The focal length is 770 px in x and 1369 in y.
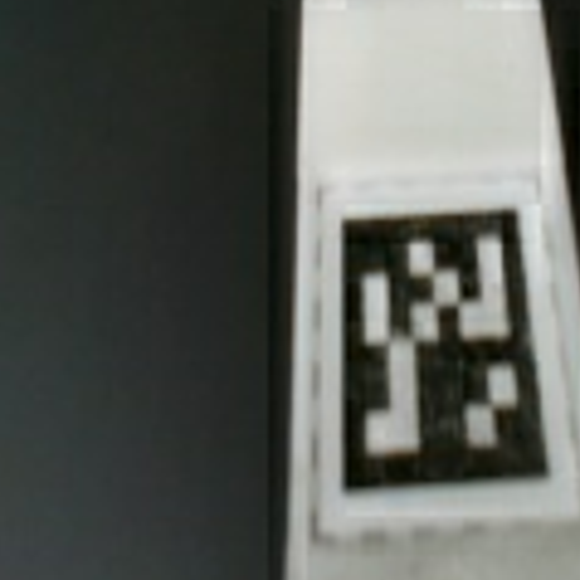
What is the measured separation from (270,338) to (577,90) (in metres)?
0.072

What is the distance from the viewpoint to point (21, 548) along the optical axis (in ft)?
0.552

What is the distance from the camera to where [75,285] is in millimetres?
175

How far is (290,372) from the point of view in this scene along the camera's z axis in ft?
0.533

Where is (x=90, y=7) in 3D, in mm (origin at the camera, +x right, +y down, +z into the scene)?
(-45, -37, 185)

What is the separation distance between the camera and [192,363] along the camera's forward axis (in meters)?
0.167

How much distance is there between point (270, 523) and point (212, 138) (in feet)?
0.164

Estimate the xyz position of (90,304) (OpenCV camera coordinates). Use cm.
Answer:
(-4.3, 0.2, 17.4)

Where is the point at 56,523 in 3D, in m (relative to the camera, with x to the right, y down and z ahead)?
(-0.048, 0.027, 0.168)

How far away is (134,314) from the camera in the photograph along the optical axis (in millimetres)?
171

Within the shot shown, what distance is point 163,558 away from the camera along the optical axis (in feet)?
0.531

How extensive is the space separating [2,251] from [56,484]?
0.033m

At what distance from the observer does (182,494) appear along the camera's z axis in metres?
0.163

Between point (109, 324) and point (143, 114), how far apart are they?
28 mm

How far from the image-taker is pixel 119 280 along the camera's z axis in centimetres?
17.3

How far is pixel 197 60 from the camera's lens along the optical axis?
17.8 centimetres
